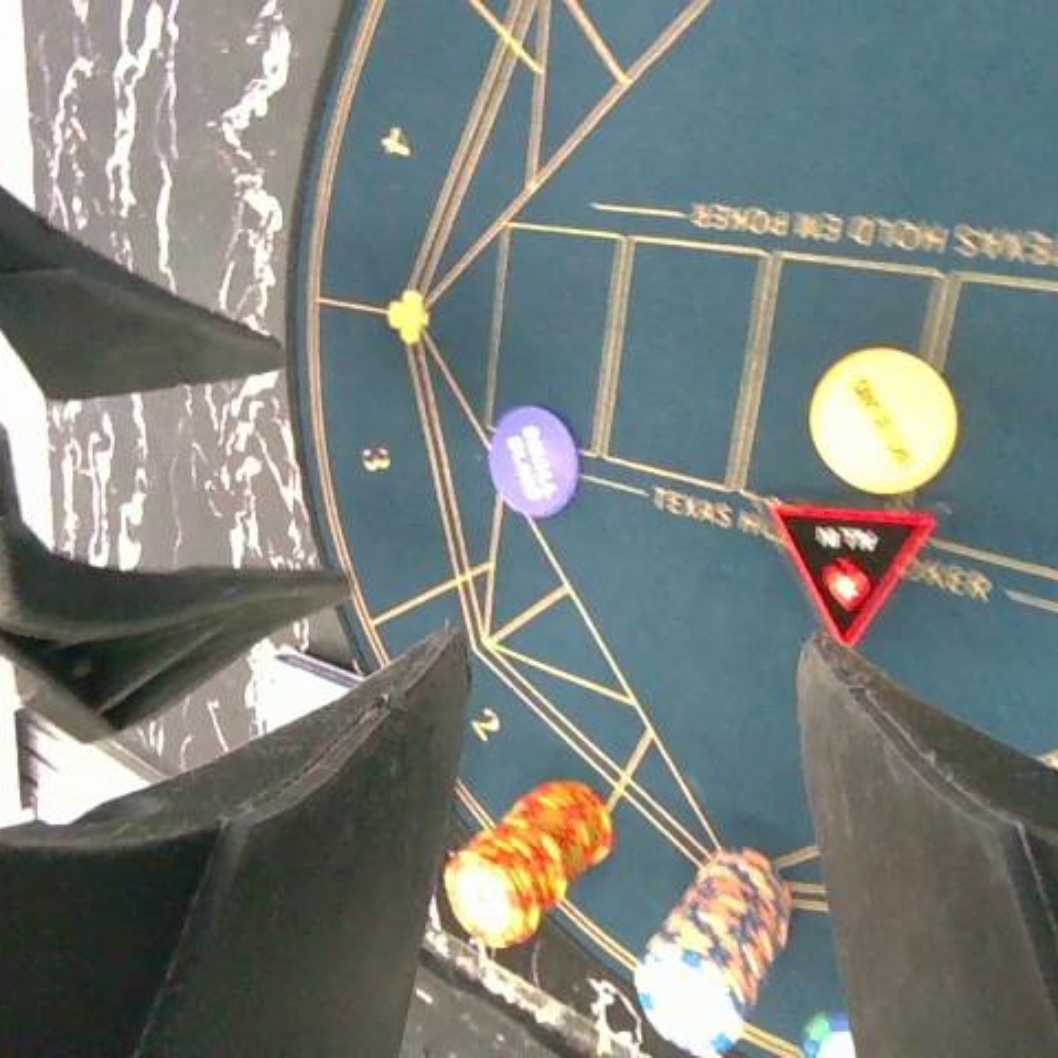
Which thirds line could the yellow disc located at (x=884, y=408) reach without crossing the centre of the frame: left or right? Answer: right
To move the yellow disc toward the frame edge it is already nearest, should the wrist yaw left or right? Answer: left
